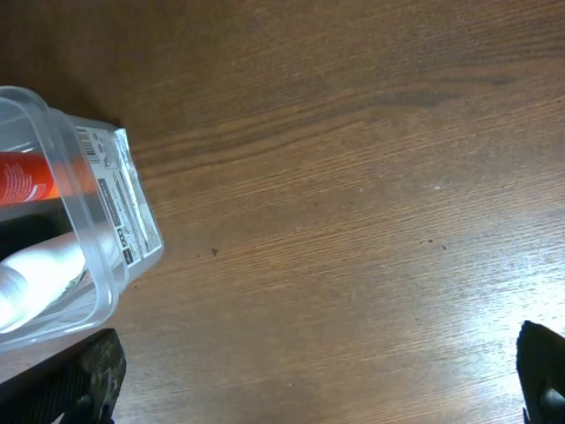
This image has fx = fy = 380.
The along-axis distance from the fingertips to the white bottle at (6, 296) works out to 3 in.
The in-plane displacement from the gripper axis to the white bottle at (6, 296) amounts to 6 in left and 2 in down.
